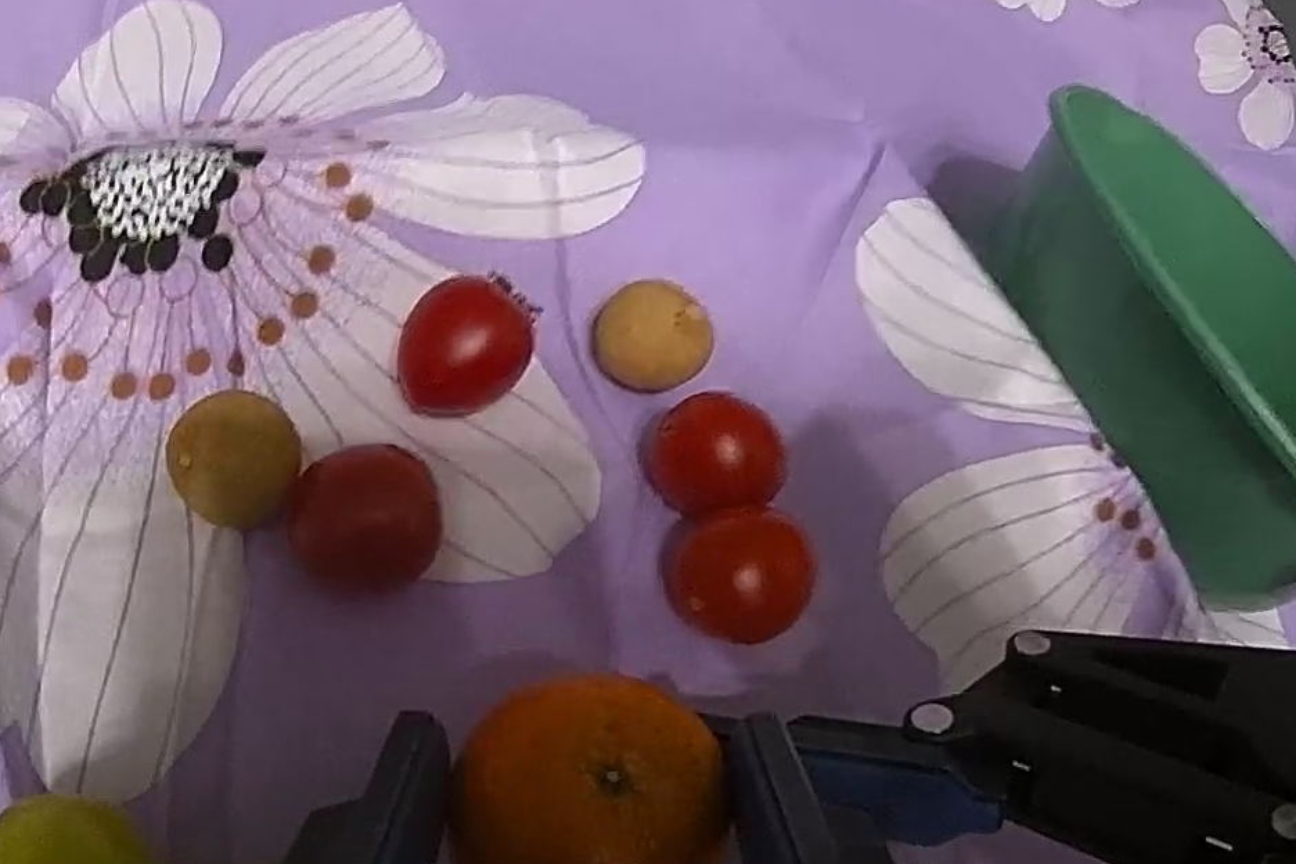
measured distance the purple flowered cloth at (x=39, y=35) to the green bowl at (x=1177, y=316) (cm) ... 34.3
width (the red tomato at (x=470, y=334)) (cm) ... 2.8
